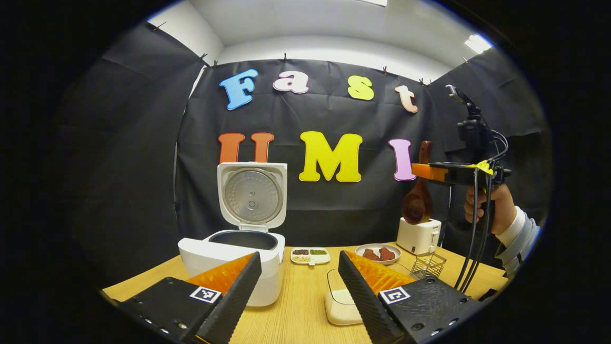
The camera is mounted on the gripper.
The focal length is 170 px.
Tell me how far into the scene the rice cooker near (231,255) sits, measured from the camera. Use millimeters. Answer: about 276 millimeters
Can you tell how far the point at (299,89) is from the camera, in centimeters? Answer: about 95.9 centimeters
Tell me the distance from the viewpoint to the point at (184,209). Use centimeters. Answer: about 80.3 centimeters
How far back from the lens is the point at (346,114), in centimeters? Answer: about 95.8 centimeters
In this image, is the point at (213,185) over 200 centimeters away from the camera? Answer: no
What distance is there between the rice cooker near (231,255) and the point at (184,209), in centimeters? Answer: about 78.9 centimeters
